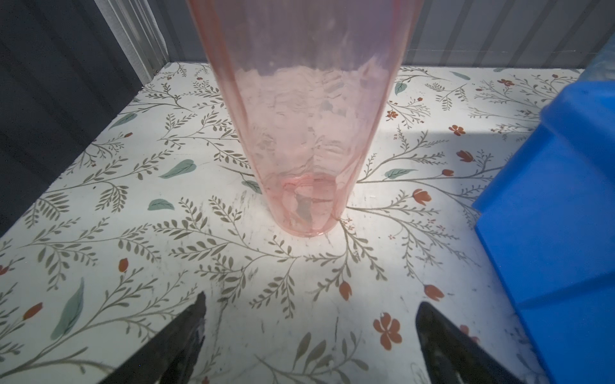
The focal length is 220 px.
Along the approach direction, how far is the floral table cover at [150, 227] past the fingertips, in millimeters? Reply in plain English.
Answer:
Projected onto the approach axis, the distance from the fingertips to the floral table cover at [150, 227] comes to 80 mm.
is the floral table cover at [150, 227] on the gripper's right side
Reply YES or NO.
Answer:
NO
